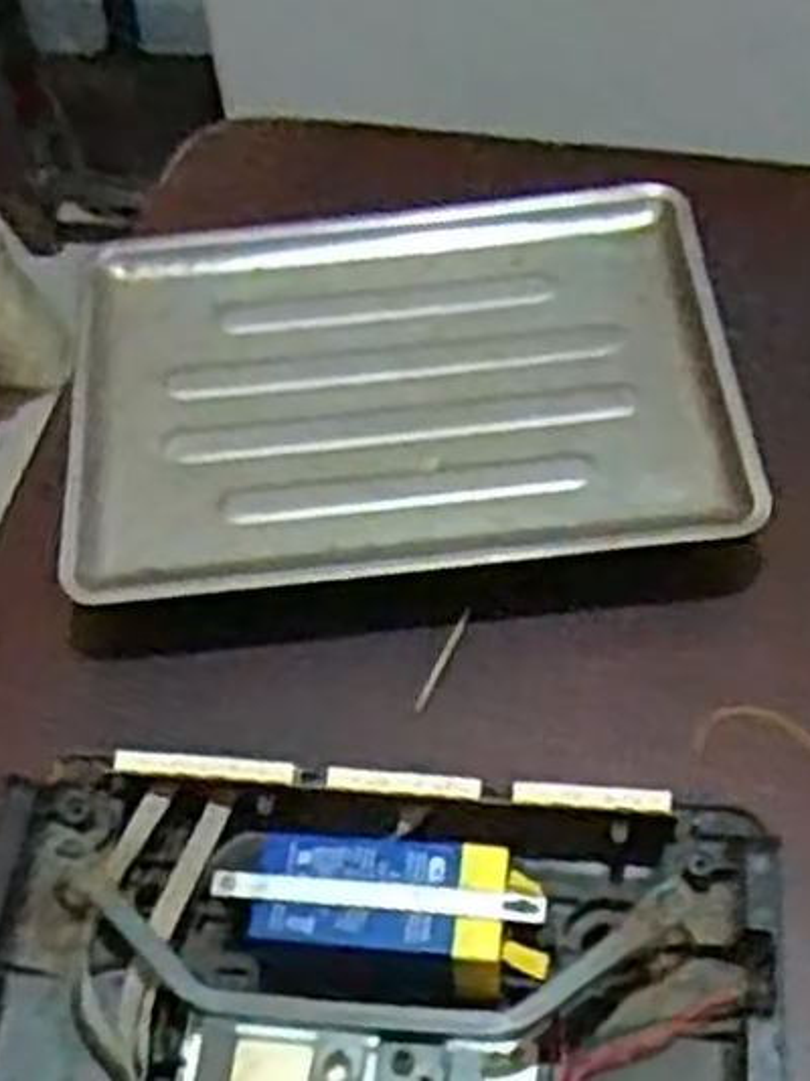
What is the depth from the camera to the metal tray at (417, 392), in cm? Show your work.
Opposite edges: (70, 428), (732, 356)
True span parallel to the image plane ~ 35.9 cm
Span in pixels = sqrt((732 - 70)**2 + (428 - 356)**2) = 666 px
Focal length ~ 1480 px
Distance = focal length * true span / span in pixels = 1480 * 35.9 / 666 = 79.8 cm
